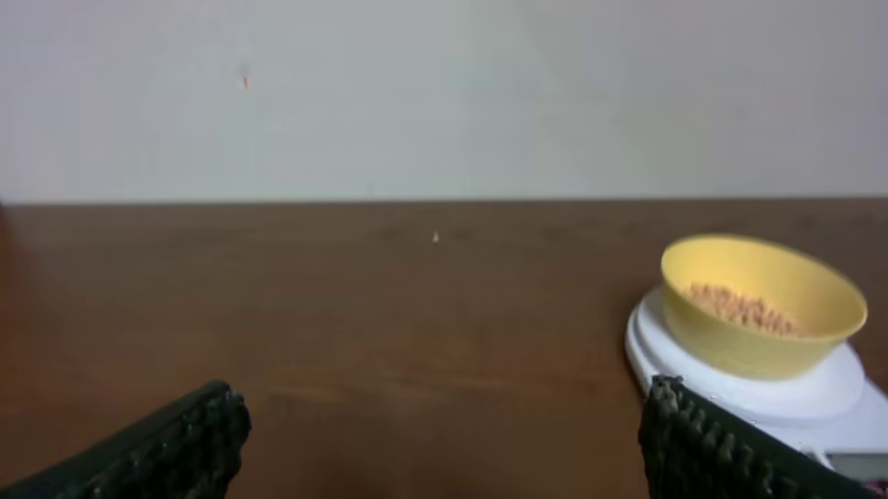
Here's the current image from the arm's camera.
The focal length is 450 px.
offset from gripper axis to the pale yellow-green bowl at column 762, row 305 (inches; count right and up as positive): [9, -4]
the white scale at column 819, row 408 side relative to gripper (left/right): right
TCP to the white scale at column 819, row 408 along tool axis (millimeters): 131
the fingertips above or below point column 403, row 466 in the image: above
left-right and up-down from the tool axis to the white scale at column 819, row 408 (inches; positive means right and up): [9, -5]
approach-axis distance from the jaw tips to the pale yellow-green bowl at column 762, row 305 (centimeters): 21
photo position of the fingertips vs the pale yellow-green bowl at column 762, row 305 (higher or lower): lower
